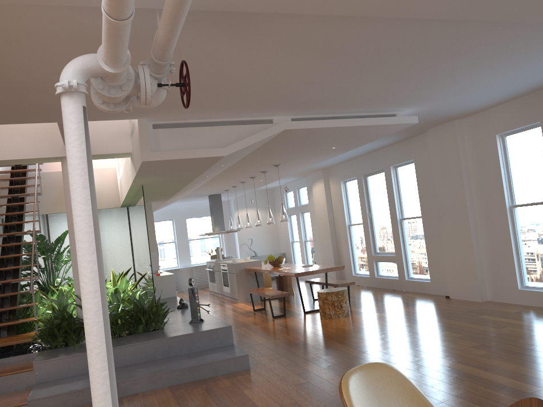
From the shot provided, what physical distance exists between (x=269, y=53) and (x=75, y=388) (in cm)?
353

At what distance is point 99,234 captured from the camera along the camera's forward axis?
2311mm

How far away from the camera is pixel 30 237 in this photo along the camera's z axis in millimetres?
9779

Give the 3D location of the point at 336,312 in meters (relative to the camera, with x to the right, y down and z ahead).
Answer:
(0.95, 1.62, 7.43)

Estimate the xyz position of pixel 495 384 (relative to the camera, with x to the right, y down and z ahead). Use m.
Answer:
(1.73, 1.40, 3.87)

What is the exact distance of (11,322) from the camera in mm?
6131

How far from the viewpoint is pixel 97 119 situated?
5039 millimetres

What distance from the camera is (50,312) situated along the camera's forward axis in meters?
6.18

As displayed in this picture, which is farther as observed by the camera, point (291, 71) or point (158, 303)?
point (158, 303)

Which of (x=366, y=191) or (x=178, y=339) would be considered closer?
(x=178, y=339)

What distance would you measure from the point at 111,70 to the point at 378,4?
1.60 m

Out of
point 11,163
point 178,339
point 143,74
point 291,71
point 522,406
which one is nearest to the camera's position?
point 522,406

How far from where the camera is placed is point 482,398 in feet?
11.9

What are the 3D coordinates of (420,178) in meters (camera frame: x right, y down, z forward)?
(2.55, -0.42, 8.56)

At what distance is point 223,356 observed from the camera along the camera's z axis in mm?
5282

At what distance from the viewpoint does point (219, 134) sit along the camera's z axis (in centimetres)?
562

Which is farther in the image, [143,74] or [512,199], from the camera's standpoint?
[512,199]

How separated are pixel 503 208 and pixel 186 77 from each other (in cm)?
559

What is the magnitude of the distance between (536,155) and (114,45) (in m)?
5.96

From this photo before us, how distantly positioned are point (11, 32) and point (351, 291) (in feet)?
27.5

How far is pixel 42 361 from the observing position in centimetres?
517

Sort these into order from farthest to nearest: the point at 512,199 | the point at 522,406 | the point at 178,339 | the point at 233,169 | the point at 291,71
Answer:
the point at 233,169 > the point at 512,199 > the point at 178,339 > the point at 291,71 > the point at 522,406

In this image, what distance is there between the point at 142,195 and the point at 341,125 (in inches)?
120
